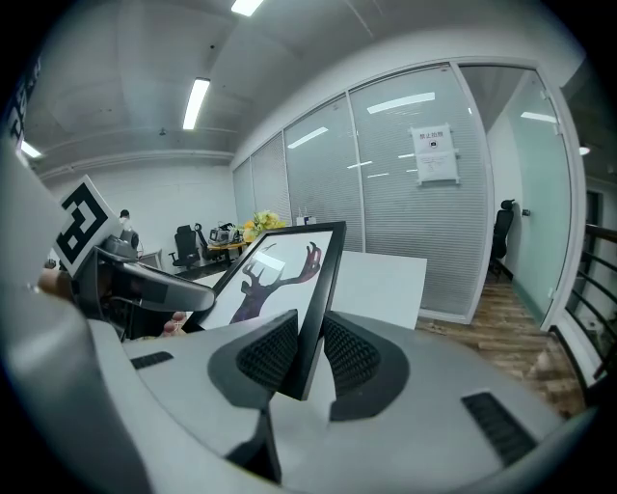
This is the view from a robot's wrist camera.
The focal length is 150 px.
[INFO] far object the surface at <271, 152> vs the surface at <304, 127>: the surface at <271, 152>
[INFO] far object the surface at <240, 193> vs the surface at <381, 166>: the surface at <240, 193>
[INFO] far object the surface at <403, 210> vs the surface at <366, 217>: the surface at <366, 217>
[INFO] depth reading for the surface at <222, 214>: 11.7 ft
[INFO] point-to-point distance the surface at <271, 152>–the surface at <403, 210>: 7.3 ft
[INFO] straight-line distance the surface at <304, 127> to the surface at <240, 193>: 8.0 ft
